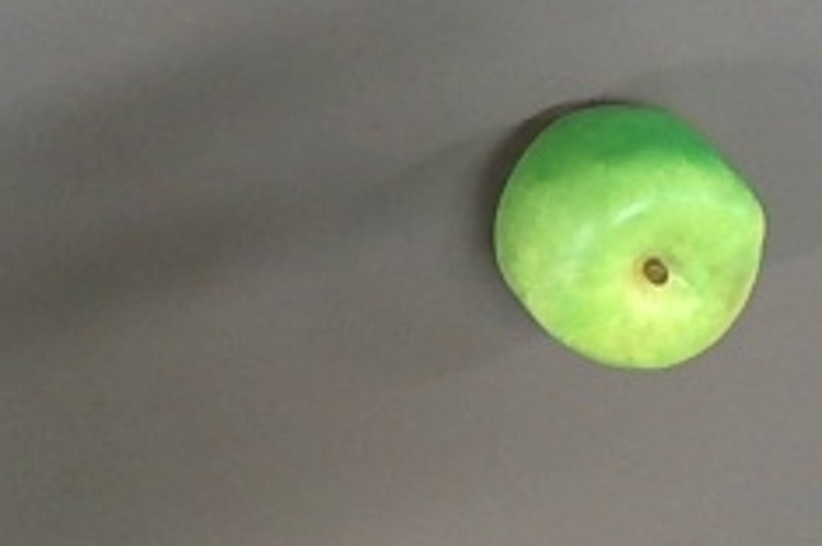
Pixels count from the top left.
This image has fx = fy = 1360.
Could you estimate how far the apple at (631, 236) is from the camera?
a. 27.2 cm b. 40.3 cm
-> b. 40.3 cm
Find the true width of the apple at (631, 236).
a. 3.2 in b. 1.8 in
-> a. 3.2 in
